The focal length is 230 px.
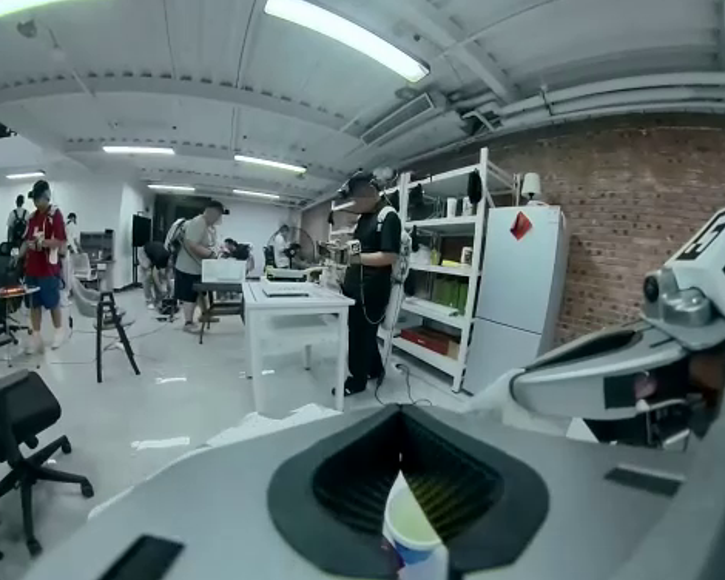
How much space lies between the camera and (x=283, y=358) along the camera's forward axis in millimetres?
2241

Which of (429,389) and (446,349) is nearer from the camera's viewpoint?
(429,389)

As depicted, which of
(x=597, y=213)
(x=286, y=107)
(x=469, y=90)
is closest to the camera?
(x=597, y=213)

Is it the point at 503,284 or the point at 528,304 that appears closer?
the point at 528,304

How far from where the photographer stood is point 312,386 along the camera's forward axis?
71.11 inches

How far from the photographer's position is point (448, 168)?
254.3cm

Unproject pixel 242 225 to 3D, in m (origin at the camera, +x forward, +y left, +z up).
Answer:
(5.343, 2.925, 1.540)

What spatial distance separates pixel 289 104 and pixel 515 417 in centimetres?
338.6

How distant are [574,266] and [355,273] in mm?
1746

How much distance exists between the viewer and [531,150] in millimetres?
1656

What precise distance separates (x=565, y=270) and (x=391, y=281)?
1.395 metres

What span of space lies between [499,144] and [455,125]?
19.61 inches

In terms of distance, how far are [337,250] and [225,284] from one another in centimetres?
159.6

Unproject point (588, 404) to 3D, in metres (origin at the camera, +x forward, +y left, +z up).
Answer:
(0.086, -0.124, -0.066)

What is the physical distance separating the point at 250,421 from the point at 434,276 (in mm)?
2284

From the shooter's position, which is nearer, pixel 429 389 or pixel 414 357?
pixel 429 389

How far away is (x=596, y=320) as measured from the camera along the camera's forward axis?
1264 millimetres

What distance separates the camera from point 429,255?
6.957ft

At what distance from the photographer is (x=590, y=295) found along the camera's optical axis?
1.311 m

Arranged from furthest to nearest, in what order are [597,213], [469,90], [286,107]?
[286,107] → [469,90] → [597,213]

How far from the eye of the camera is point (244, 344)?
2471 mm

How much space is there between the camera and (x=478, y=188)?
149.7 centimetres

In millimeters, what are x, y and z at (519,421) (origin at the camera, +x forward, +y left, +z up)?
(132, -111, -97)
